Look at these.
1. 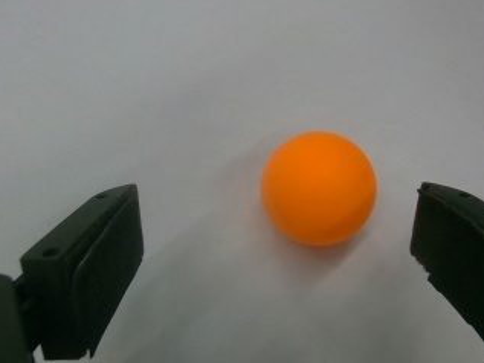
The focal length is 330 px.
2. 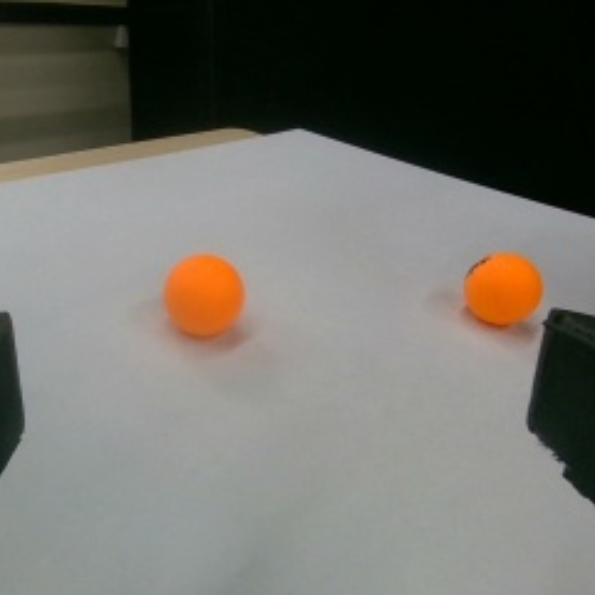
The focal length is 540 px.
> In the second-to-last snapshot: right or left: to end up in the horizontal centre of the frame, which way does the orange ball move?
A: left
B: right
A: left
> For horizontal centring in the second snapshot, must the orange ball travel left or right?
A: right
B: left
A: right
